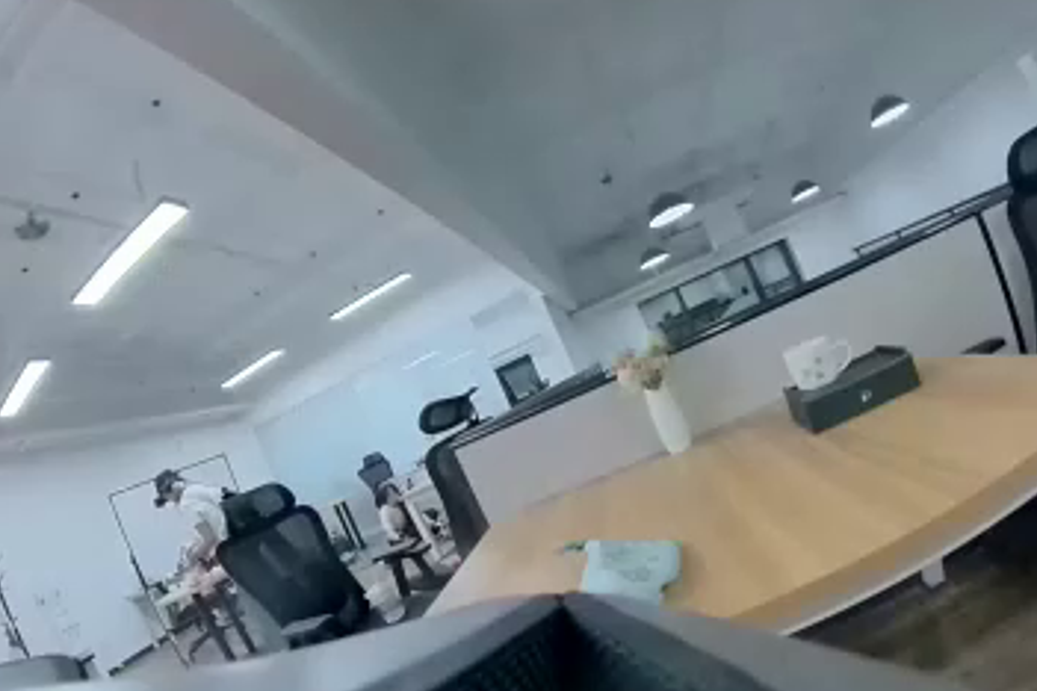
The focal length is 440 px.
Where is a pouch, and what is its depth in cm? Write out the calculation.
Pixel: (630, 565)
Endpoints: (583, 571), (678, 571)
Span in the image = 678 − 583 = 95 px
Real span ≈ 12.8 cm
Depth = focal length × real span / span in the image = 440 × 12.8 / 95 = 59.3 cm
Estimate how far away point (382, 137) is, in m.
1.515
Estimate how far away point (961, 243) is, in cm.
102.3
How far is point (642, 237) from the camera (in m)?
5.857
